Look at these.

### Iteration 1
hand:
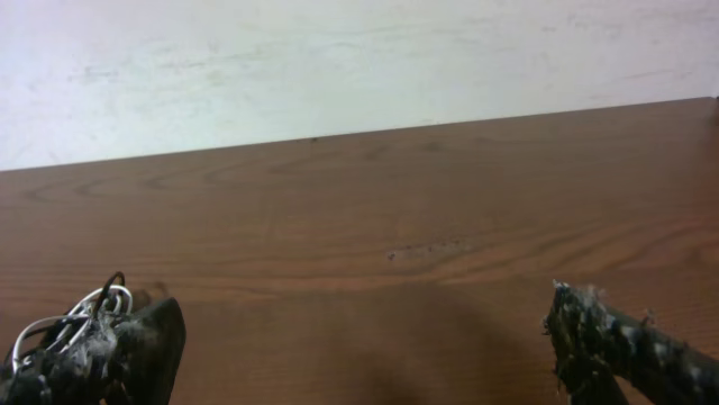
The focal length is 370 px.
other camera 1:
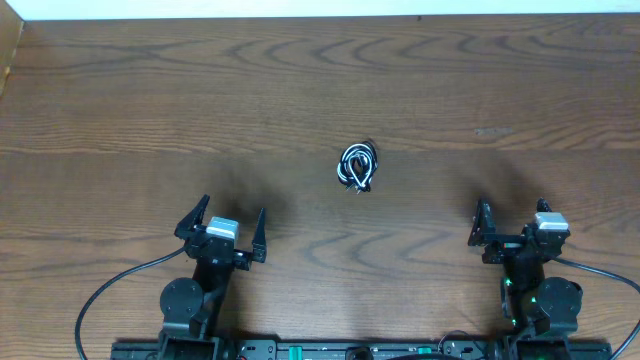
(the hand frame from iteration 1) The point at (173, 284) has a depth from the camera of 34.9cm.

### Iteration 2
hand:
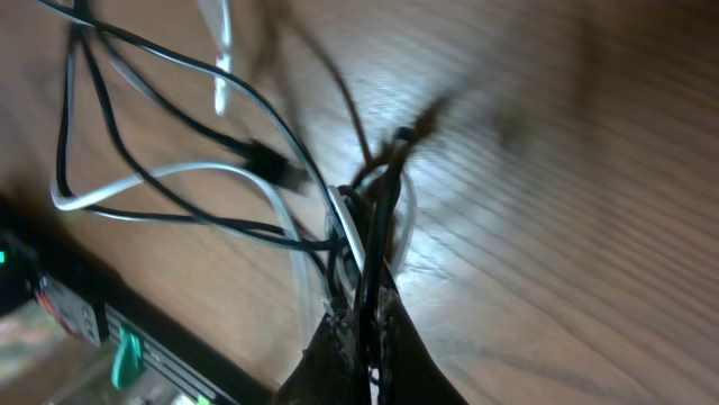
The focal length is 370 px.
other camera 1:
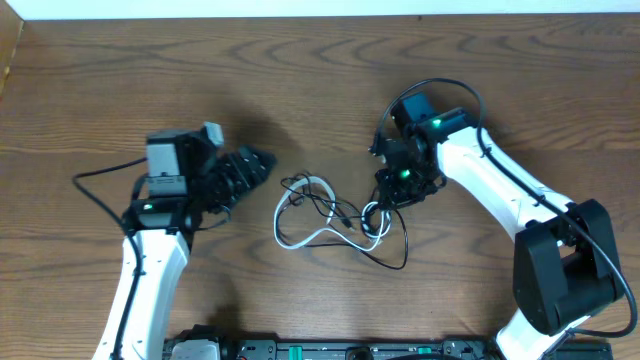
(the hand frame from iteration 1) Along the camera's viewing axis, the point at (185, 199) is 48.0cm out.
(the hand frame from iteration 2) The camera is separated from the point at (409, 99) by 14.1cm.
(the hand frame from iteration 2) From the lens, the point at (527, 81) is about 12.1cm away.
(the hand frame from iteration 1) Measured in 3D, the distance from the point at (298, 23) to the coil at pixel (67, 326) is 43.8cm.
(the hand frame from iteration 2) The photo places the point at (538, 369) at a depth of 17.3cm.
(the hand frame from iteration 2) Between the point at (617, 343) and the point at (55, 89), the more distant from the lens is the point at (55, 89).
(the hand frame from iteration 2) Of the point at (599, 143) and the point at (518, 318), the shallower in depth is the point at (599, 143).
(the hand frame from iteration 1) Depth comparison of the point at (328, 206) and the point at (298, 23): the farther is the point at (298, 23).
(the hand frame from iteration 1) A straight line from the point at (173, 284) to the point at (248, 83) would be 32.9cm long.
